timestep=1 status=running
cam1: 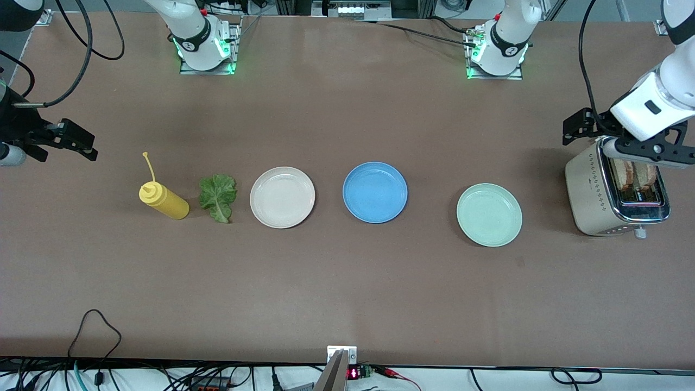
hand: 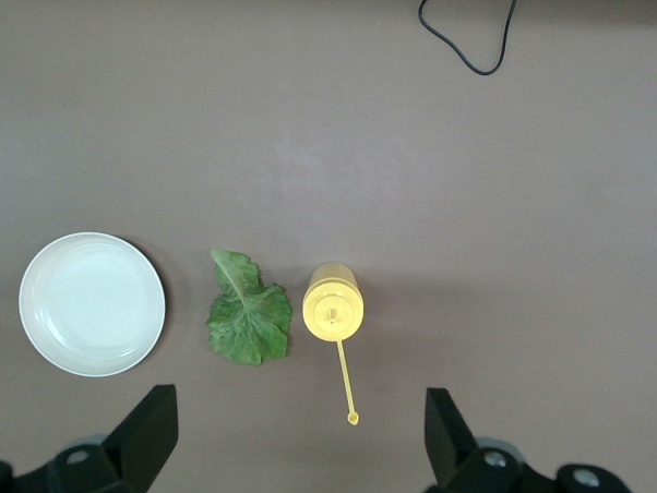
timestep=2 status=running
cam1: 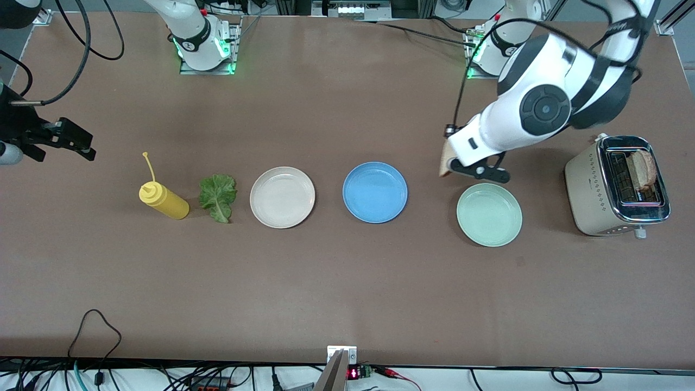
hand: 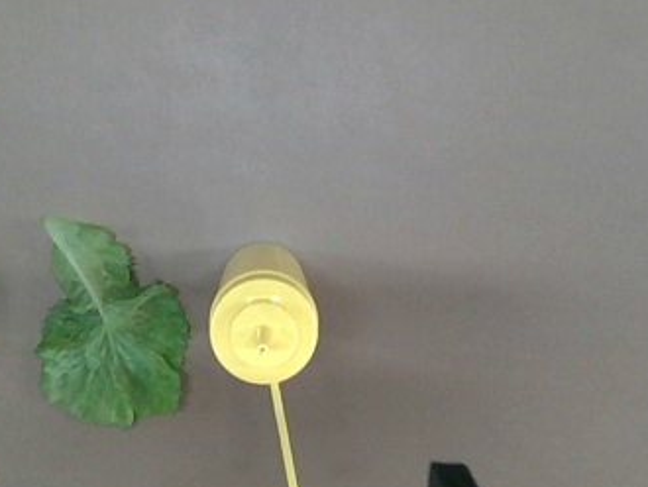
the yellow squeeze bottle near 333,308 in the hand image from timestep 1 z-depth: 41.1cm
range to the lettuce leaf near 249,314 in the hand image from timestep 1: 57.3cm
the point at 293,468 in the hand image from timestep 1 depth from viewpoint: 60.4cm
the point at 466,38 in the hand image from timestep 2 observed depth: 58.2cm
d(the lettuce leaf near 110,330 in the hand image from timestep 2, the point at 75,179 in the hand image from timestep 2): 11.9cm
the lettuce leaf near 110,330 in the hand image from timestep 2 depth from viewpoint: 56.7cm
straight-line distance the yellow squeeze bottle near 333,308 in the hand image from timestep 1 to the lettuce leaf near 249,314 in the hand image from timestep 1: 19.9cm
